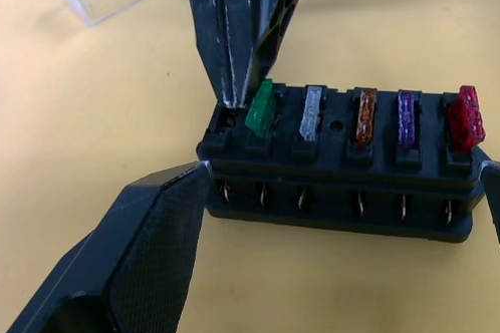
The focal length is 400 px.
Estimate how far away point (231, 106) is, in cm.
12.1
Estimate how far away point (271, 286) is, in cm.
13.1
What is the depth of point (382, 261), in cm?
13.4
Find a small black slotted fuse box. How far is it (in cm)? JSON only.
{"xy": [370, 160], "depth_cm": 12.2}
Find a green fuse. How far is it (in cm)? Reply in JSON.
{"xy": [259, 120], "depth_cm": 12.5}
